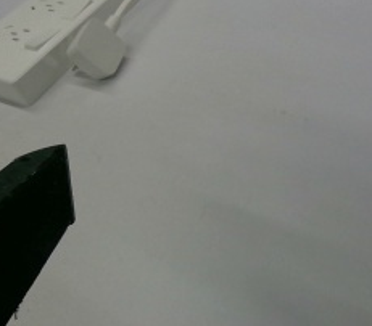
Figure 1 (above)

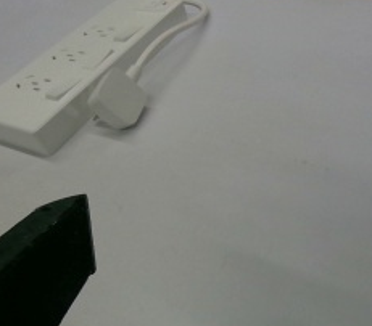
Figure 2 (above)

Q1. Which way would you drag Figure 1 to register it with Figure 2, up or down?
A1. down

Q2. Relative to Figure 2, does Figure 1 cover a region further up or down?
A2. down

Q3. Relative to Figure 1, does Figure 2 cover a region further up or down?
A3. up

